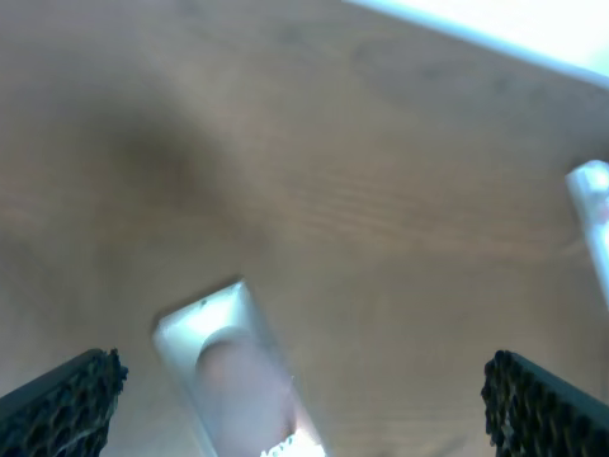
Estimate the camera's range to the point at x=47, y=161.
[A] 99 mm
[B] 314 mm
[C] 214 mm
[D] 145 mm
B
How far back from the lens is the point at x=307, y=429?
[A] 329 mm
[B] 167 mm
A
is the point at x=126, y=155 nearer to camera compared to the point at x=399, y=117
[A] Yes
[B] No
A
